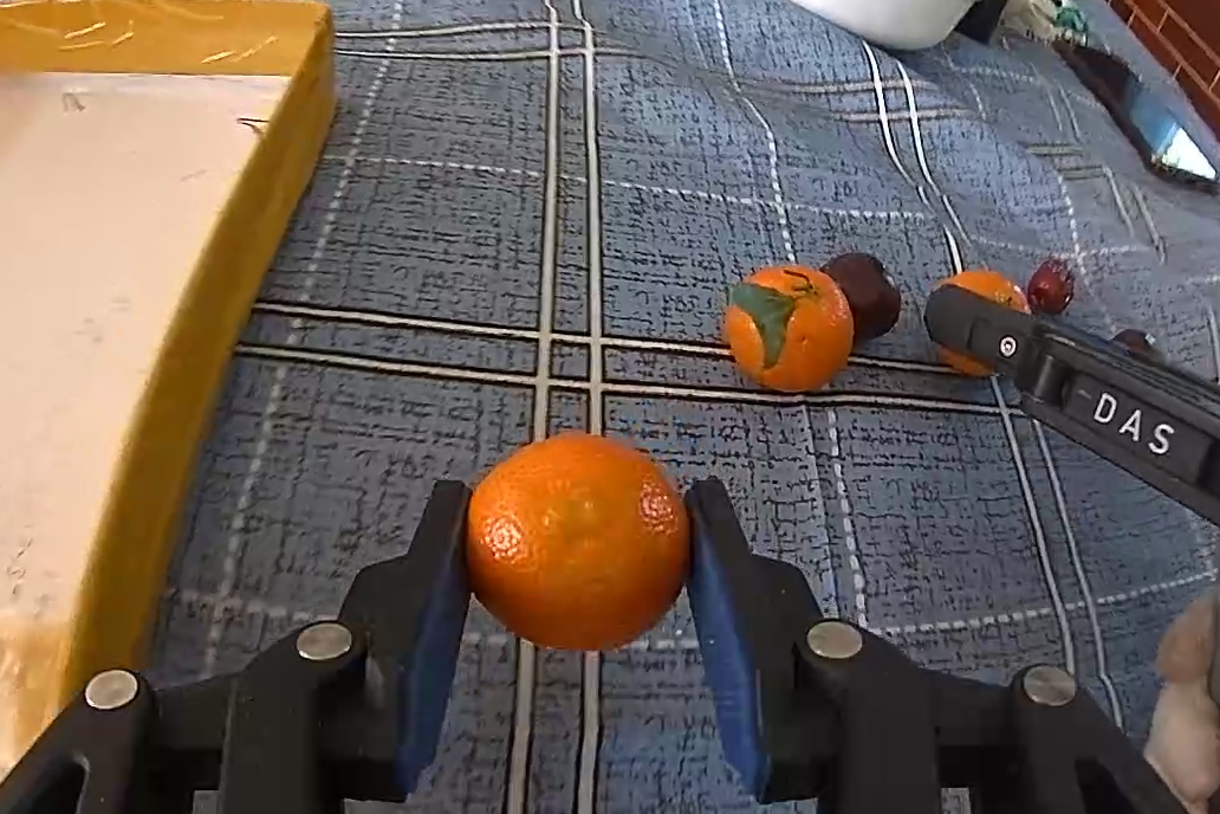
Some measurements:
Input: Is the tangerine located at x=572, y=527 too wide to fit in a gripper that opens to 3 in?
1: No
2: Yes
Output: 1
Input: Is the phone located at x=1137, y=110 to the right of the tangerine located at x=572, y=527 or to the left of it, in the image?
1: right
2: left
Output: 1
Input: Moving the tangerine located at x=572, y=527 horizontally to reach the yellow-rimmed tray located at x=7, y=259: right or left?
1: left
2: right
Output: 1
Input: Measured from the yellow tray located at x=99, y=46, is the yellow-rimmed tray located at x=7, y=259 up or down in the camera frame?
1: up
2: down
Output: 2
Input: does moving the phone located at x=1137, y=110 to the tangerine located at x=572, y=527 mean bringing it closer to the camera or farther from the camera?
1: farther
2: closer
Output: 2
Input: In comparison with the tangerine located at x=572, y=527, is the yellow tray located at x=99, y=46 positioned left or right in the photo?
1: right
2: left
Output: 2
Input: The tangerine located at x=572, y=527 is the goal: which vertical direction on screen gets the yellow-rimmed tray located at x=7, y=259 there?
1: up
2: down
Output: 2
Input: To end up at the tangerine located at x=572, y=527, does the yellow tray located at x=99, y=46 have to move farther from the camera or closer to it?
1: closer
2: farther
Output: 1
